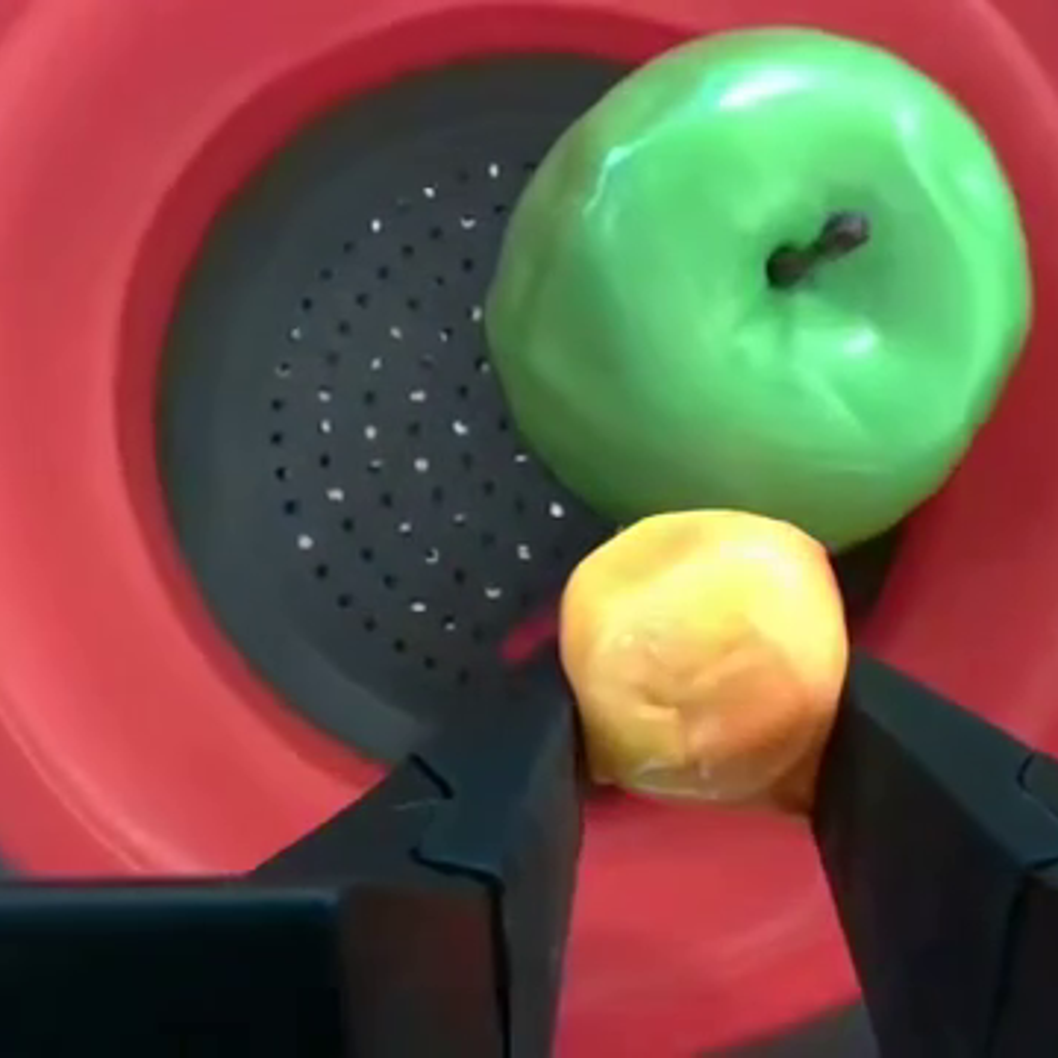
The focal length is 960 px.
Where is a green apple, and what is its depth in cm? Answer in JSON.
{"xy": [759, 280], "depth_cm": 11.7}
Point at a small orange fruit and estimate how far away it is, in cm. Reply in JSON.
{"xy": [700, 653], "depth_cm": 8.7}
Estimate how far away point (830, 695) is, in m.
0.090
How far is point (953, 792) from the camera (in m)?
0.068
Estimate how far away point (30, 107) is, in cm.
12.8
